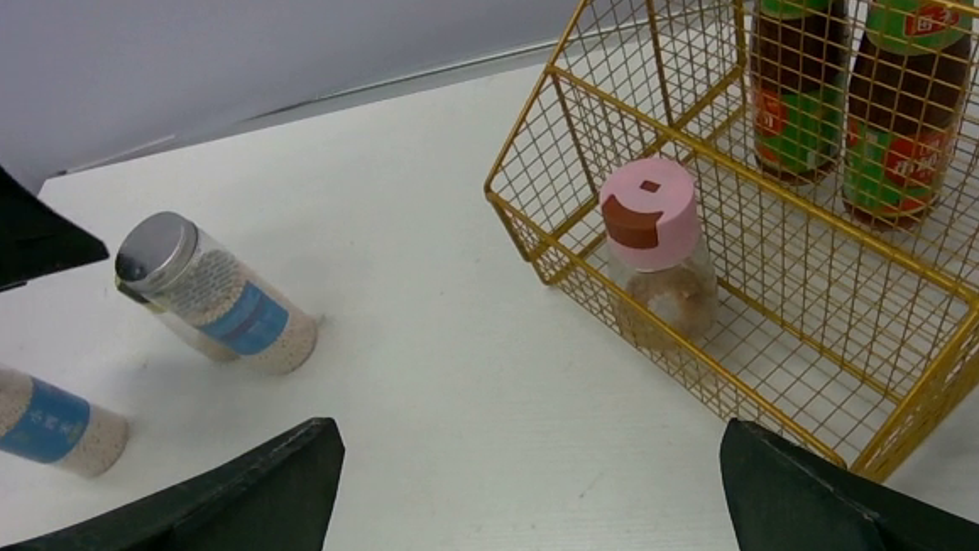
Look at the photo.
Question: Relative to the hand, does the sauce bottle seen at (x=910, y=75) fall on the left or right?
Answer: Right.

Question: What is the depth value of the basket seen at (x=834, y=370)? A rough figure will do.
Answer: Approximately 39 cm.

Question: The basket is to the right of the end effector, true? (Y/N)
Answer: Y.

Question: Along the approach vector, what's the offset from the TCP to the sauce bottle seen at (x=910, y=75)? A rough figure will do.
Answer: Approximately 20 cm.

